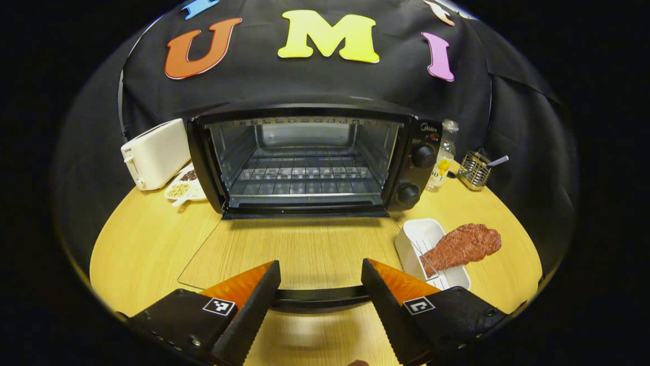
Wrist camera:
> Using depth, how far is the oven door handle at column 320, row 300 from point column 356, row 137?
0.398 m
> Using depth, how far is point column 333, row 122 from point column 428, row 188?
0.294 m
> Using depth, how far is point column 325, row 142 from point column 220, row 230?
0.329 m
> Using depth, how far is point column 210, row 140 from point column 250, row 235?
0.163 m
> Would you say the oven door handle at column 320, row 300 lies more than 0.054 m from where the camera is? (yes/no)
yes
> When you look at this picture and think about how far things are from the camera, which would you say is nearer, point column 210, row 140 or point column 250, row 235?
point column 210, row 140
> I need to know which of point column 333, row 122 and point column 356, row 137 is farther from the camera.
point column 356, row 137
